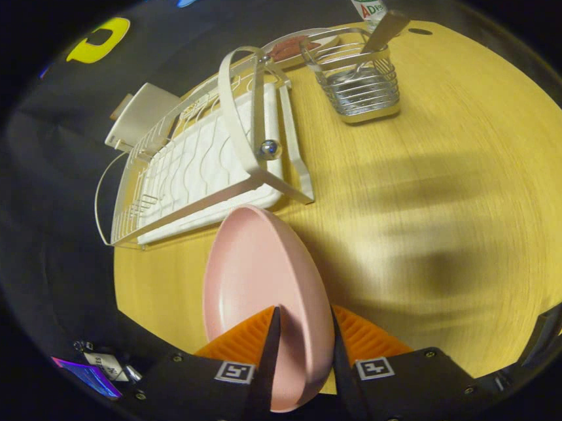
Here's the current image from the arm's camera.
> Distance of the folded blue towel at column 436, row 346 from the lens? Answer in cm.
No folded blue towel in view.
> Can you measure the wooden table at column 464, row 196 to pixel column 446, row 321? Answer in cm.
11.5
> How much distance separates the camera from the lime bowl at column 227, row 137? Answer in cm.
Lime bowl not found.
